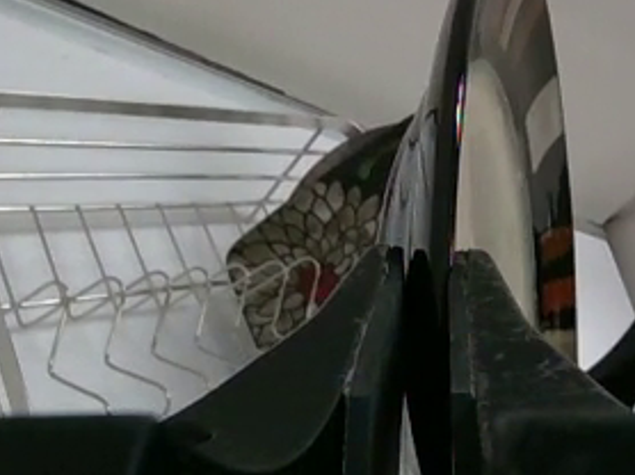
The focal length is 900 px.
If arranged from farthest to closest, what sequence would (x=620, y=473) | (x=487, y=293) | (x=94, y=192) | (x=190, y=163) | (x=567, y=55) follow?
(x=567, y=55)
(x=190, y=163)
(x=94, y=192)
(x=487, y=293)
(x=620, y=473)

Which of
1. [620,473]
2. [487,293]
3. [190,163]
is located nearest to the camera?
[620,473]

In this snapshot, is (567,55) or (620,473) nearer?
(620,473)

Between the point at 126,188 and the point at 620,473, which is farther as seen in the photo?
the point at 126,188

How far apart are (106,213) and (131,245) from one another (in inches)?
1.07

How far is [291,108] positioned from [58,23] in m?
0.224

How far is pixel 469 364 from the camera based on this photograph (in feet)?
0.304

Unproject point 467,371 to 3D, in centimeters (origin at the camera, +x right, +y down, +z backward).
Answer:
(1.5, 1.4, -9.1)

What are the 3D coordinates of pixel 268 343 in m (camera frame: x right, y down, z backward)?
(-0.030, 0.068, -0.604)

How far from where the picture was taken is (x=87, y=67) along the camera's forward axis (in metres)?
0.689

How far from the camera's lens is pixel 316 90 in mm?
845

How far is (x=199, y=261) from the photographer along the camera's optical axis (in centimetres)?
65.4

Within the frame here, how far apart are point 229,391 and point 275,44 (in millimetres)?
723

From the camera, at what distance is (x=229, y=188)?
2.334 feet

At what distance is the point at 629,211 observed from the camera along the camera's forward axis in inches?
43.95

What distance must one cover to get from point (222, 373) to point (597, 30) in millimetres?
497

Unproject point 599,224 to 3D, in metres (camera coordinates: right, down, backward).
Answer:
(0.369, -0.015, -1.135)

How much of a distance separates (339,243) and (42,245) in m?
0.181

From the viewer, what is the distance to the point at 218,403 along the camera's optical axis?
0.285 feet

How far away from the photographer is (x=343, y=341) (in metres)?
0.102

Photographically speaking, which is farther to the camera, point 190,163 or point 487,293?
point 190,163

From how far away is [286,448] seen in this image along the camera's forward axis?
7.0cm

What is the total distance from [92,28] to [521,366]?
67.7 centimetres
